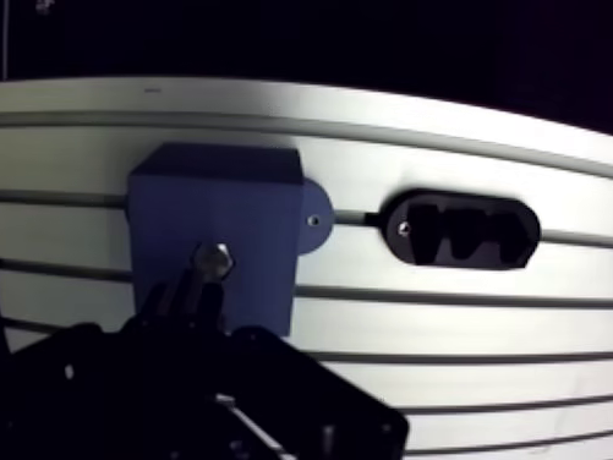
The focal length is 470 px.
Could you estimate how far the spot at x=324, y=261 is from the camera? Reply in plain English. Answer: 0.28 m or so.
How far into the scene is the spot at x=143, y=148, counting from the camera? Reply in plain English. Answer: Roughly 0.25 m from the viewpoint.
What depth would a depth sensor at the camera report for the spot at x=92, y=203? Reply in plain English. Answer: Estimated at 0.27 m.
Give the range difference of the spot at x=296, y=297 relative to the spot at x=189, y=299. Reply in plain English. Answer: 0.14 m farther.
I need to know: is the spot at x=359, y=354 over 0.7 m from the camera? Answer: no
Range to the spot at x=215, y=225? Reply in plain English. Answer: The depth is 0.20 m.
